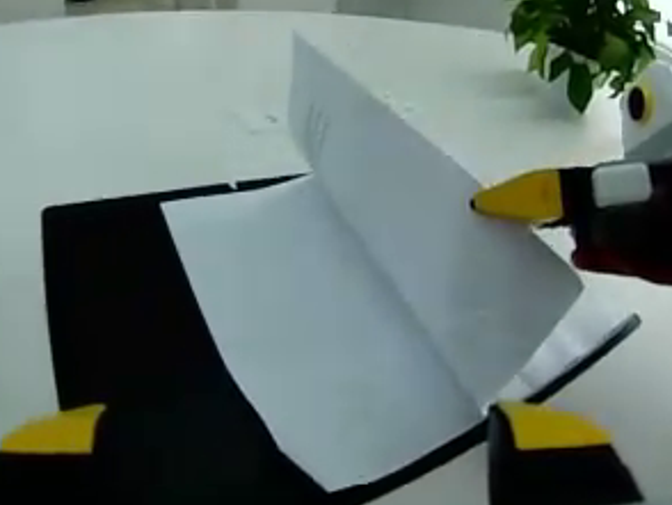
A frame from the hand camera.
**Question:** I need to know: is pixel (x=563, y=7) over 1.3 metres from the camera? Return a boolean.
**Answer:** False

**Question:** Work out how far the potted plant at pixel (x=588, y=21) is from the camera's viewpoint. Answer in meters. Just the number.
**Answer:** 0.799

**Question:** What's the depth to the lifted page at pixel (x=410, y=241) (meters)? Just the number.
**Answer:** 0.328

**Question:** Tell me the distance from the viewpoint to pixel (x=209, y=323). Answer in meters. Just the number.
**Answer:** 0.329

